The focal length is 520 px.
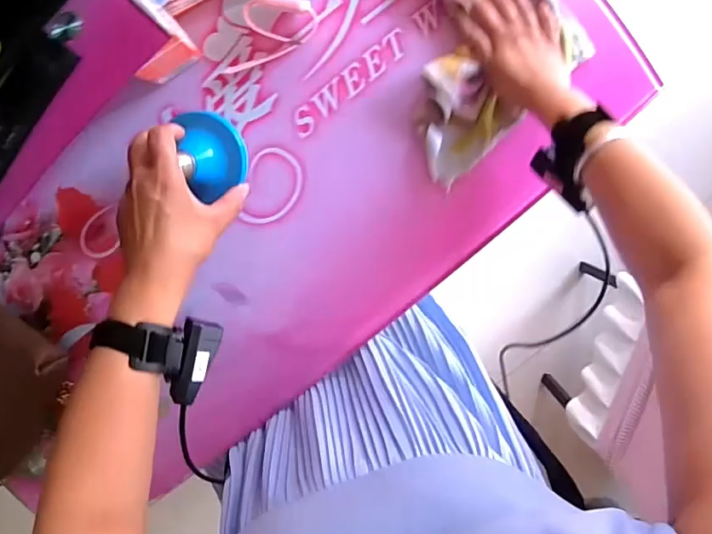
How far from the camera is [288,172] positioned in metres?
0.51

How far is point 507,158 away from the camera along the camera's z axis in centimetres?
50.7

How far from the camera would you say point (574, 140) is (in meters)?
0.40

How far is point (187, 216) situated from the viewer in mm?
385

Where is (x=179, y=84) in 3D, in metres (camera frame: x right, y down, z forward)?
(-0.165, -0.186, 0.478)

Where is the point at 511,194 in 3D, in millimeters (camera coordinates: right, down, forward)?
(160, -76, 516)

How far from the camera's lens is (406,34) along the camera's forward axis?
1.607 ft

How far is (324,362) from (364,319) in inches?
2.43

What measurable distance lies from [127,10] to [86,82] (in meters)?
0.06

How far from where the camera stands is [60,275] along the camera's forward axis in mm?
508

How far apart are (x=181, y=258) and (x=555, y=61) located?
0.40 meters

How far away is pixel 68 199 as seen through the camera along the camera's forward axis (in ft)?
1.62

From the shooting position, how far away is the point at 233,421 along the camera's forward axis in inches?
21.50

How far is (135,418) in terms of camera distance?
1.111ft

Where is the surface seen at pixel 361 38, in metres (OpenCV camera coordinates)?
(0.014, -0.226, 0.486)
